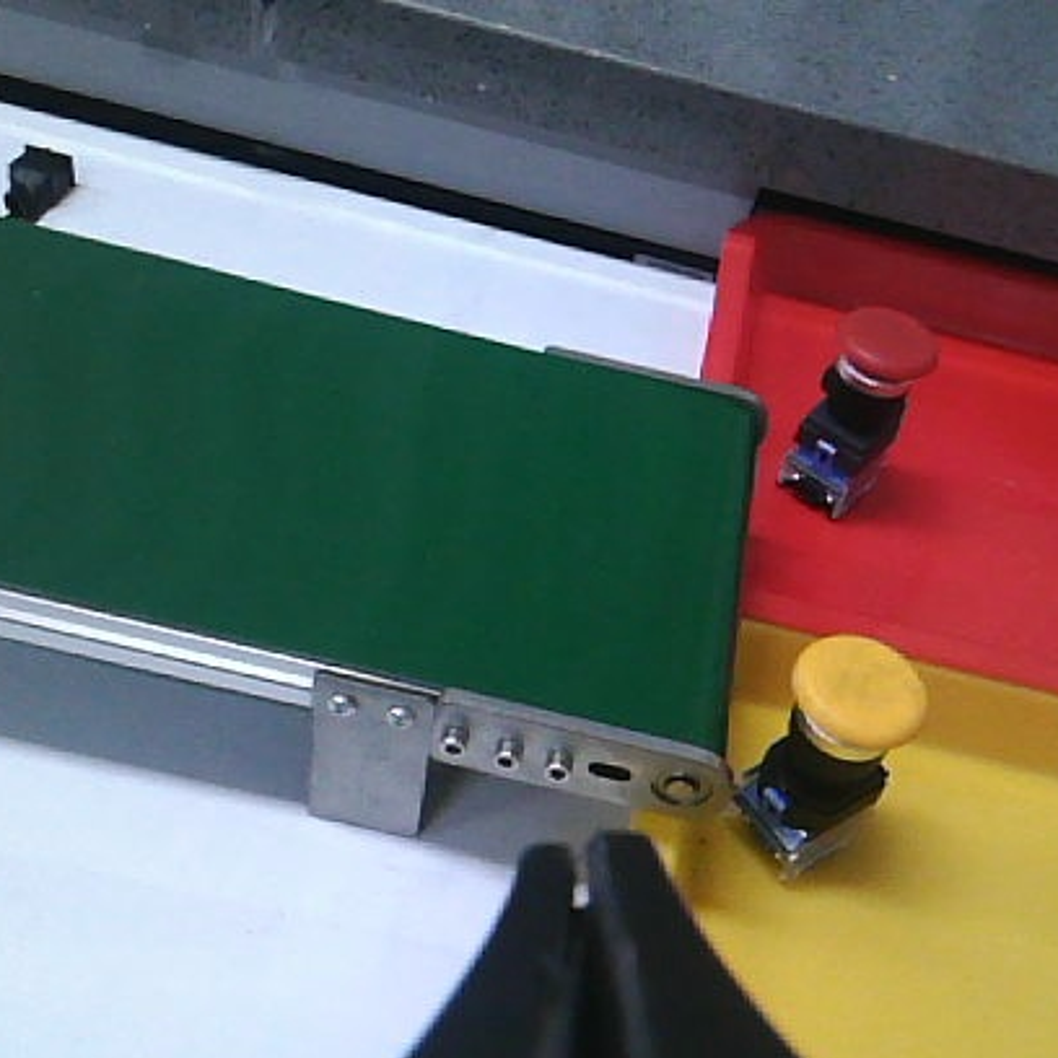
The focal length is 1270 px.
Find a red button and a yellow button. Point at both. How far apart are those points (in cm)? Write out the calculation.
Red button: pixel (890, 348), depth ≈ 45.7 cm
Yellow button: pixel (862, 698), depth ≈ 34.7 cm
Difference in the image plane ≈ 12.1 cm
Depth difference = 45.7 - 34.7 = 11.0 cm
Straight-line distance = sqrt(difference in the image plane^2 + depth difference^2) = sqrt(12.1^2 + 11.0^2) = 16.4 cm
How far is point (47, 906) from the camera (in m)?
0.350
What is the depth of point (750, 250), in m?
0.570
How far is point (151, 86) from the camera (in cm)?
59.0
